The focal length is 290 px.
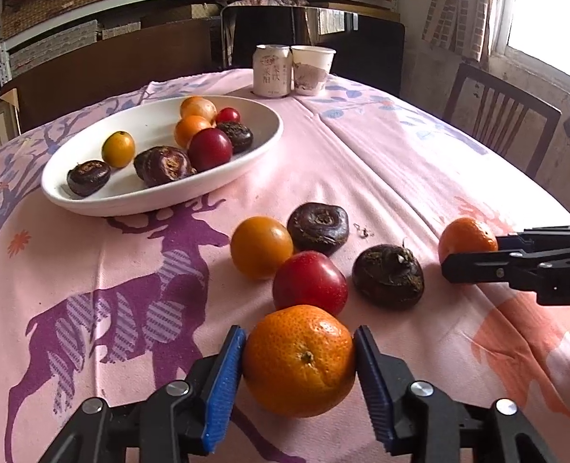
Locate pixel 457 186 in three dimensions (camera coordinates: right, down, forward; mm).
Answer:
(182, -52, 272)

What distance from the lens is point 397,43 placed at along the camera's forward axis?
123.7 cm

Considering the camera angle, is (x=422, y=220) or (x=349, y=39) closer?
(x=422, y=220)

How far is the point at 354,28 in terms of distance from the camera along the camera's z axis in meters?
1.147

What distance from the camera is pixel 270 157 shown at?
296 mm

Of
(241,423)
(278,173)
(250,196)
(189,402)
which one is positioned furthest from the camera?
(278,173)

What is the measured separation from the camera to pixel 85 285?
0.553ft

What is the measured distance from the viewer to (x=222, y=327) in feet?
0.503

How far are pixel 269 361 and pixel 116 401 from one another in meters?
0.093

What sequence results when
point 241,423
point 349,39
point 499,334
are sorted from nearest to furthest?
point 241,423, point 499,334, point 349,39

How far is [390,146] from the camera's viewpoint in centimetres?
32.6

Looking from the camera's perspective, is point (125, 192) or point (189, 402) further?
point (125, 192)

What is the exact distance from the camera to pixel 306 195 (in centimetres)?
24.8

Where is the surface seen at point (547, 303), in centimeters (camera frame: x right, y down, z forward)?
(12.5, 3.1, 9.5)

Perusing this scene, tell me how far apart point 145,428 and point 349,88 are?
565 mm

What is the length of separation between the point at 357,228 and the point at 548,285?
144 millimetres

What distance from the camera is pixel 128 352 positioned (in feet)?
0.449

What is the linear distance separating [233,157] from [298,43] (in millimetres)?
1111

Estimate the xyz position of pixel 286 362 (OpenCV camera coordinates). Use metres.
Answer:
(0.000, 0.045, 0.094)

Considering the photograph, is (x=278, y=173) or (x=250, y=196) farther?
(x=278, y=173)

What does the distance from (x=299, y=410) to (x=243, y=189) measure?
19.2 centimetres

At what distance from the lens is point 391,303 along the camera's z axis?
0.510 ft

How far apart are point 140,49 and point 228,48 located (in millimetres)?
350
